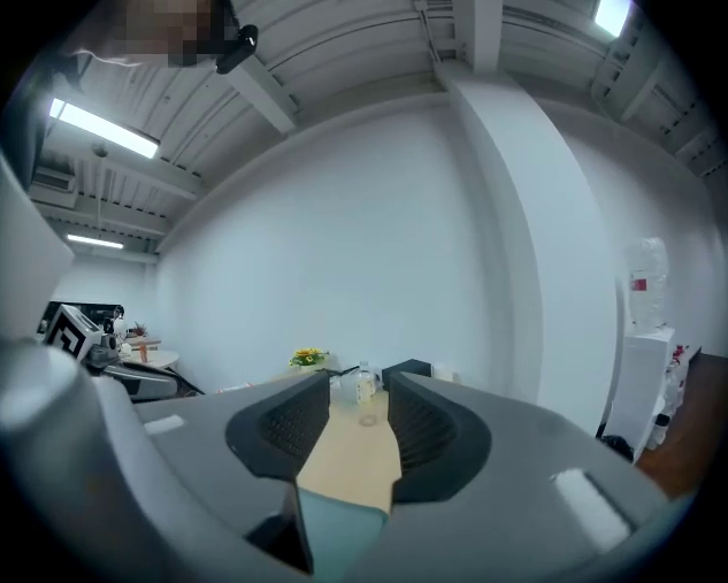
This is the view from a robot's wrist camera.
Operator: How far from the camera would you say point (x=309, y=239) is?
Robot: 110.4 cm
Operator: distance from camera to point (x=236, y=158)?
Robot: 131.8 cm
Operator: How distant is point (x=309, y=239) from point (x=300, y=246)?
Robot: 8.3 cm
